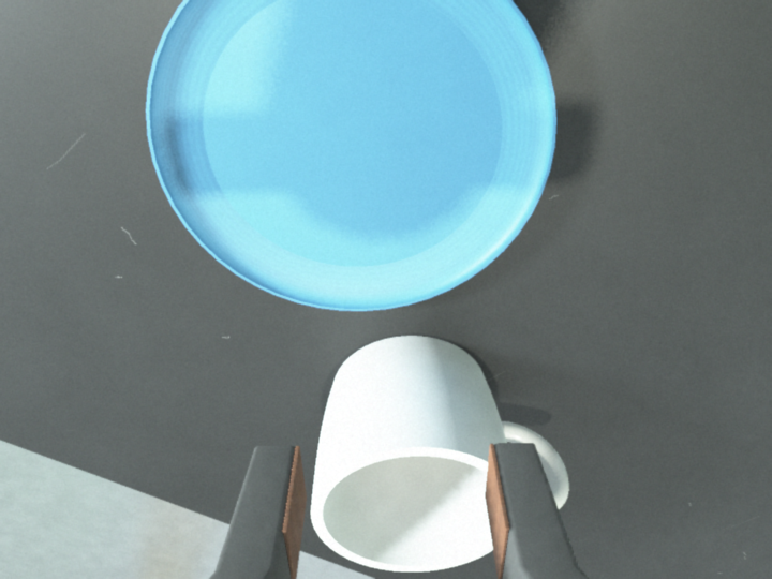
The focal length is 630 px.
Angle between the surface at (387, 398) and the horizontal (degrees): 88
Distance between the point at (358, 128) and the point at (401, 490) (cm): 19.1
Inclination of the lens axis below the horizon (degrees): 53
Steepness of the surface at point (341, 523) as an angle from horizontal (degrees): 89
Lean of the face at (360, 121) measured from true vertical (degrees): 90
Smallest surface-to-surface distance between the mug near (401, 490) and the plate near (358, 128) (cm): 2.5
